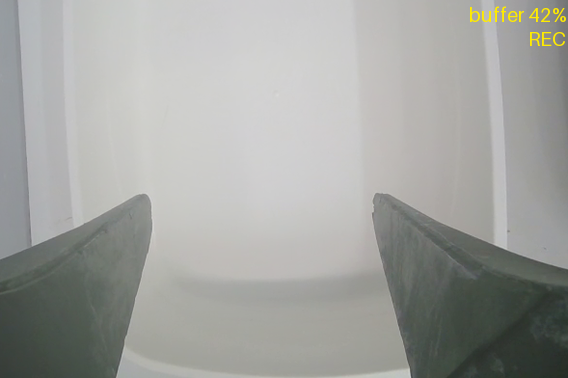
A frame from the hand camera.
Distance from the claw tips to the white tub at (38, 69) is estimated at 389mm.
